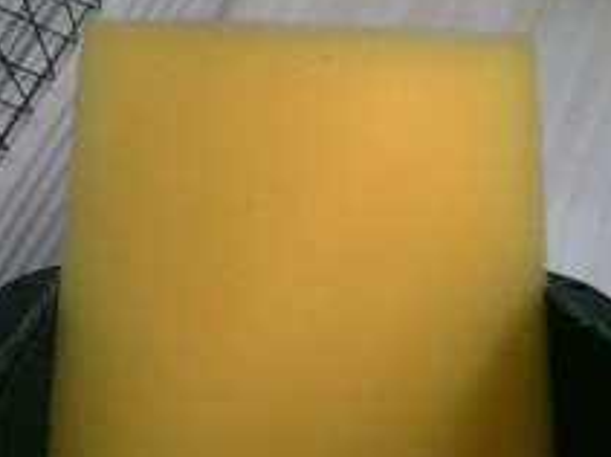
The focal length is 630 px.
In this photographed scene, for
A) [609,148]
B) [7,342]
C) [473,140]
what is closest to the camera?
[7,342]

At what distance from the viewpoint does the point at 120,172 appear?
0.082 meters

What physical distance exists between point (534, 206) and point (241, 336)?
44mm

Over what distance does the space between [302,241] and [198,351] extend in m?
0.020

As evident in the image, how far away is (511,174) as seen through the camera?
9.0 centimetres

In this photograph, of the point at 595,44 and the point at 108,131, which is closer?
the point at 108,131

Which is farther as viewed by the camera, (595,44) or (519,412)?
(595,44)

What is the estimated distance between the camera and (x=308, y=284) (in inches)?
3.24

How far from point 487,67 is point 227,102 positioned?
0.121 ft

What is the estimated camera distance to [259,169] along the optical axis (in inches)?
3.32

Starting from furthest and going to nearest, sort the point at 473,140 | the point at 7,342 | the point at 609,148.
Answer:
the point at 609,148 > the point at 473,140 > the point at 7,342

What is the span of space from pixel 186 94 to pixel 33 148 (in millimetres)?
110

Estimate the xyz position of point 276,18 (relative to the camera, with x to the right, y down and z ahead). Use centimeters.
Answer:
(-1.0, -6.5, 19.9)

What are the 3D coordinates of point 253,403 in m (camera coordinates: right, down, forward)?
(-0.007, 0.022, 0.079)

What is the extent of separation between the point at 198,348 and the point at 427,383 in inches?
1.17

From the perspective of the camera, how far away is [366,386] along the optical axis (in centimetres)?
8.1

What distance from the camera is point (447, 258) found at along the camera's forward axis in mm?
86

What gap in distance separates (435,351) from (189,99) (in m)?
0.047

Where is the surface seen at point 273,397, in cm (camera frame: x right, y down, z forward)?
(-0.4, 2.2, 7.9)

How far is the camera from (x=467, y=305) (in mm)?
85

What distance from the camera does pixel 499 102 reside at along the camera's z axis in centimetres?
9.2

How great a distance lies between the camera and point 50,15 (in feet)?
0.614

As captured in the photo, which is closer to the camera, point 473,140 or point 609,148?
point 473,140
